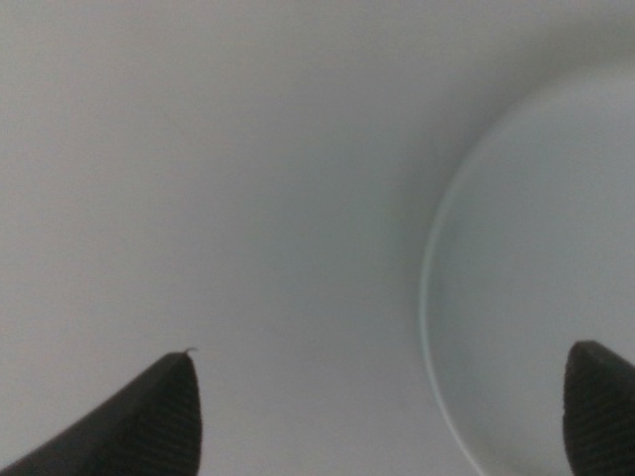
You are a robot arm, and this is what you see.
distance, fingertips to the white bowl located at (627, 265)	18 cm.
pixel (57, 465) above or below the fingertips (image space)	Below.
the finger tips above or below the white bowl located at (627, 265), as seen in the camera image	Below.
